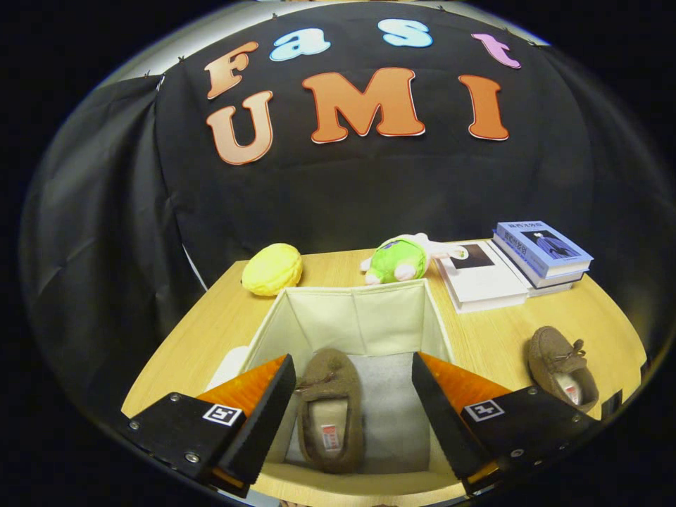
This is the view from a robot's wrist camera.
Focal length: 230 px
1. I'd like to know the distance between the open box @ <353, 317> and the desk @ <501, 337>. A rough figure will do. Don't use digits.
twenty-seven centimetres
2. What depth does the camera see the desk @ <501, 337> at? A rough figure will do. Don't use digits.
thirty centimetres
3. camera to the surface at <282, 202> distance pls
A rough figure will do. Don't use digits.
seventy-five centimetres
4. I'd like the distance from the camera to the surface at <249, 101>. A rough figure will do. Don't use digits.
fifty-eight centimetres
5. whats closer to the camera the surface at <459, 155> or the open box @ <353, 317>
the open box @ <353, 317>
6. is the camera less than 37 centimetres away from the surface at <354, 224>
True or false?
false
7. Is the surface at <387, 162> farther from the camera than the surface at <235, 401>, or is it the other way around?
the surface at <387, 162>
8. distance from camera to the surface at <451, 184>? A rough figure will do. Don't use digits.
sixty-four centimetres
